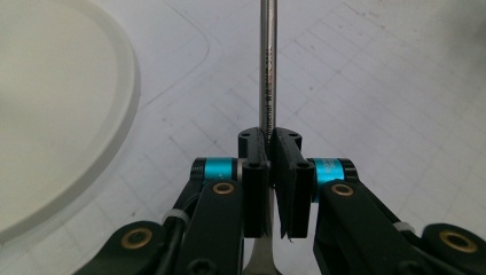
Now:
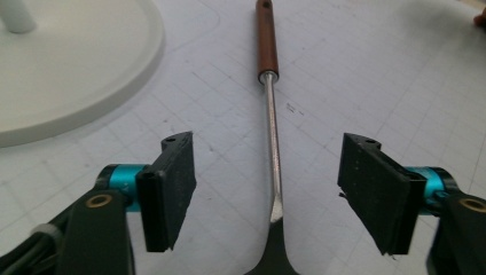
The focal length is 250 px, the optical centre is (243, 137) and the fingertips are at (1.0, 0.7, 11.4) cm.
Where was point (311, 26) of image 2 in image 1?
[324, 51]
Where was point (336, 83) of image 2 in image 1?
[348, 143]
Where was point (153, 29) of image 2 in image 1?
[122, 71]
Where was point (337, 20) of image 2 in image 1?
[360, 36]
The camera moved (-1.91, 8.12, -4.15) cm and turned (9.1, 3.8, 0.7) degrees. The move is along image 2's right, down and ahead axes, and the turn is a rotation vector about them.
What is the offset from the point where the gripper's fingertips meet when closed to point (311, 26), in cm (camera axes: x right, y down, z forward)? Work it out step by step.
In image 1: (324, 51)
Lens distortion: small
Corrected for the turn = (324, 51) rotated by (-9.1, -3.8, -0.7) degrees = (302, 94)
Disparity in y = 94 - 26 = 68 px
Pixels from centre = 94 - 137 = -43 px
Depth = (focal length × move down - pixels from centre × move ahead) / disparity = (250 × 8.12 - (-43) × (-4.15)) / 68 = (2030 - 178.45) / 68 = 1851.55 / 68 = 27.2 cm
Right of the camera ≈ 7.5 cm
Down from the camera ≈ -12.2 cm
Offset = (right, down, depth) - fingertips = (7.5, -12.2, 27.2) - (1.0, 0.7, 11.4) = (6.5, -12.9, 15.8) cm
Would the fingertips close on that exact spot? no
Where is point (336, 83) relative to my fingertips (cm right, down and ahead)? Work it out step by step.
In image 1: (348, 143)
Lens distortion: small
Corrected for the turn = (348, 143) rotated by (-9.1, -3.8, -0.7) degrees = (331, 181)
Disparity in y = 181 - 83 = 98 px
Pixels from centre = 181 - 137 = 44 px
Depth = (focal length × move down - pixels from centre × move ahead) / disparity = (250 × 8.12 - 44 × (-4.15)) / 98 = (2030 - (-182.6)) / 98 = 2212.6 / 98 = 22.6 cm
Right of the camera ≈ 8.5 cm
Down from the camera ≈ -5.0 cm
Offset = (right, down, depth) - fingertips = (8.5, -5.0, 22.6) - (1.0, 0.7, 11.4) = (7.5, -5.7, 11.2) cm
Would the fingertips close on that exact spot? no
